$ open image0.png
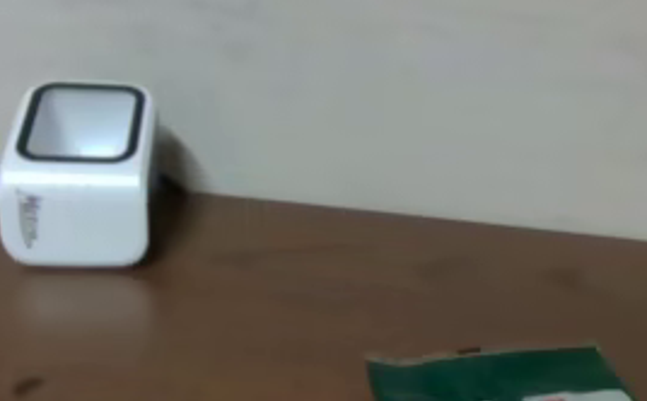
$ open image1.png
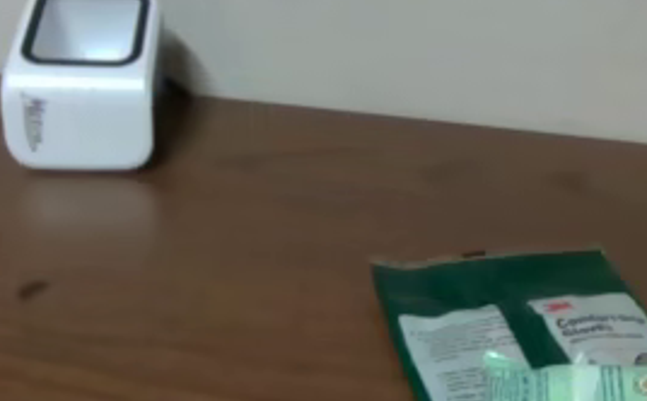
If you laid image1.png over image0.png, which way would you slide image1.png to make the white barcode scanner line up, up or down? down
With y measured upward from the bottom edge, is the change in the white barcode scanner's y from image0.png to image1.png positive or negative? positive
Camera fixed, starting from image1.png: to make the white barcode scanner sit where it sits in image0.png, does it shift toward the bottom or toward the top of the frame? toward the bottom
